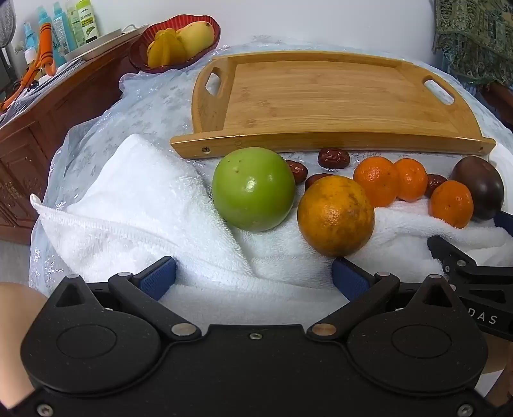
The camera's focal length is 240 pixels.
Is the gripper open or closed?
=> The gripper is open.
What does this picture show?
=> A black gripper is over a table where assorted fruits lie on a white towel in front of a wooden tray, with a bowl of yellow items behind.
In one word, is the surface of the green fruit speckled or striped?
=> Speckled
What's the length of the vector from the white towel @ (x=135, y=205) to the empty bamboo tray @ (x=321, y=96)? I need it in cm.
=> 24.0 cm
